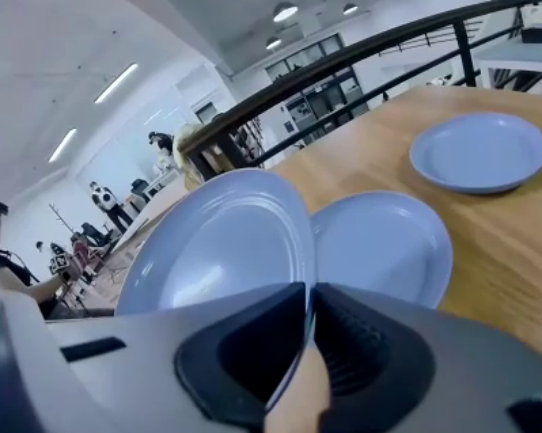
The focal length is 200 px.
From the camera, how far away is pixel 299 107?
619.0 centimetres

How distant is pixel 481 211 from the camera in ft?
0.62

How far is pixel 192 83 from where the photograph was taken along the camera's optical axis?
4.20 meters

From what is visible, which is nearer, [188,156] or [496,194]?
[496,194]

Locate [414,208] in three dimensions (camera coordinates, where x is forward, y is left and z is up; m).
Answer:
(0.240, -0.198, 0.006)

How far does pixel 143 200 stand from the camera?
4915mm

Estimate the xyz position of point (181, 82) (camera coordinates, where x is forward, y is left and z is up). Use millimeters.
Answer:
(4122, 2244, 3034)

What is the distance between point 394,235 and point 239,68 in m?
7.12

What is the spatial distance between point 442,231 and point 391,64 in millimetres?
7316

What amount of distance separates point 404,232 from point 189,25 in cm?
288.0

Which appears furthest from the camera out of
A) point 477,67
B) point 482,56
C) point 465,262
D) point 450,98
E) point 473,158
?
point 477,67

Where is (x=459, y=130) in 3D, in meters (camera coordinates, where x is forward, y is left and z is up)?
(0.284, -0.383, 0.166)

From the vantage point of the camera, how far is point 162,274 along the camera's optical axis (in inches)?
9.15

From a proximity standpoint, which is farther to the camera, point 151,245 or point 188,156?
point 188,156

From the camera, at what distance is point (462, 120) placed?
0.923 ft

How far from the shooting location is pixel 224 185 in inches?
8.82

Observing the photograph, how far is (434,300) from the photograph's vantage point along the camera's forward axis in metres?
0.16

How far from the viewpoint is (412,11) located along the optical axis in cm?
281.7

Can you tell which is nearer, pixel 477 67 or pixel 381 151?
pixel 381 151

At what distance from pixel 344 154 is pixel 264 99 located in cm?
40.6

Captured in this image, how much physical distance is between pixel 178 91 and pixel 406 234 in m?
5.42

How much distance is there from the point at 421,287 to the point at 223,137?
0.82m

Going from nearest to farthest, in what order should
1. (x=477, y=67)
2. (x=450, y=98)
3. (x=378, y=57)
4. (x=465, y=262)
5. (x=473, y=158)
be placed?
1. (x=465, y=262)
2. (x=473, y=158)
3. (x=450, y=98)
4. (x=477, y=67)
5. (x=378, y=57)
